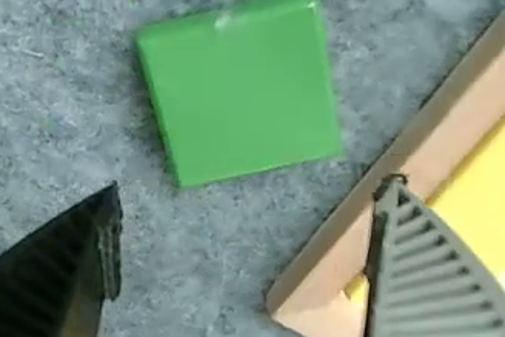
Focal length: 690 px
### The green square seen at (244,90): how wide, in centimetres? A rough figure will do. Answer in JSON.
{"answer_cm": 4}

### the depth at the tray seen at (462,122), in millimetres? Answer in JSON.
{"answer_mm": 143}

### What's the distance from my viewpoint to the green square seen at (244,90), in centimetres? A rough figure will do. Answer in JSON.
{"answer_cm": 14}

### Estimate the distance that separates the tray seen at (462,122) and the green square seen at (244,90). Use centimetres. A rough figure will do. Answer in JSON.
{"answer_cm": 5}

